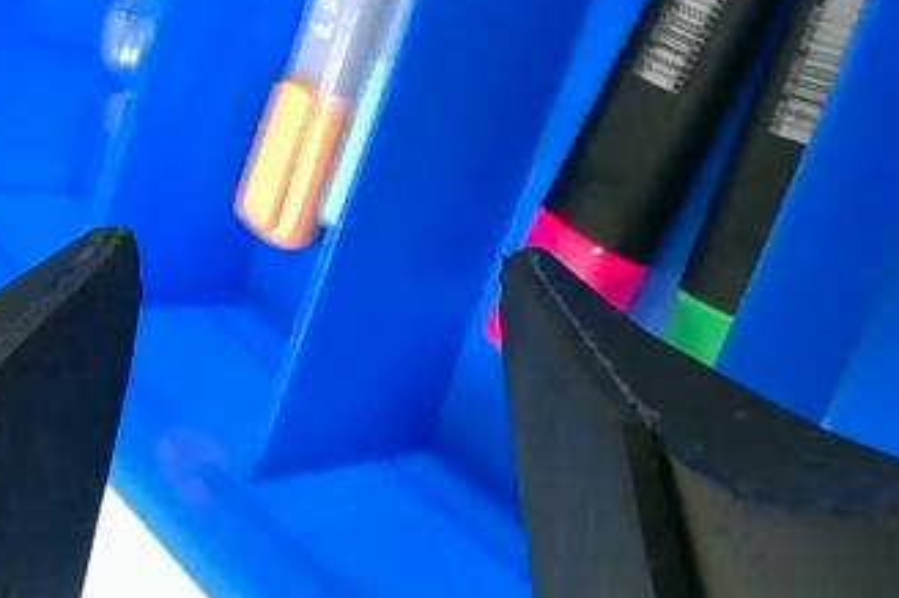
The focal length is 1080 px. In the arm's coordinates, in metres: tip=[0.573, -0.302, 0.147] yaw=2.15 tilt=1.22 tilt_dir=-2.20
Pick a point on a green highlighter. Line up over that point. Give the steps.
Green highlighter: pixel (798, 83)
Going straight down, the gripper lands at: (664, 297)
Gap right in the picture ≈ 0.031 m
Gap up in the picture ≈ 0.038 m
Picture right, in the arm's axes = (cos(yaw), sin(yaw)) = (cos(2.15), sin(2.15)) = (-0.547, 0.837)
Picture up, in the arm's axes = (-sin(yaw), cos(yaw)) = (-0.837, -0.547)
Move = gap right × picture right + gap up × picture up = 0.031 × (-0.547, 0.837) + 0.038 × (-0.837, -0.547) = (-0.049, 0.005) m
Goal = tip + move = (0.573, -0.302) + (-0.049, 0.005) = (0.524, -0.297) m
Length of the move = √((-0.049)² + 0.005²) = 0.049 m
Lined up already (within 0.02 m)? 0.049 ≥ 0.02, so no
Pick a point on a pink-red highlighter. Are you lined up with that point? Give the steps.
Pink-red highlighter: pixel (620, 185)
Going straight down, the gripper lands at: (664, 297)
Gap right in the picture ≈ -0.006 m
Gap up in the picture ≈ 0.023 m
Picture right, in the arm's axes = (cos(yaw), sin(yaw)) = (cos(2.15), sin(2.15)) = (-0.547, 0.837)
Picture up, in the arm's axes = (-sin(yaw), cos(yaw)) = (-0.837, -0.547)
Move = gap right × picture right + gap up × picture up = -0.006 × (-0.547, 0.837) + 0.023 × (-0.837, -0.547) = (-0.016, -0.018) m
Goal = tip + move = (0.573, -0.302) + (-0.016, -0.018) = (0.557, -0.320) m
Length of the move = √((-0.016)² + (-0.018)²) = 0.024 m
Lined up (within 0.02 m)? 0.024 ≥ 0.02, so no
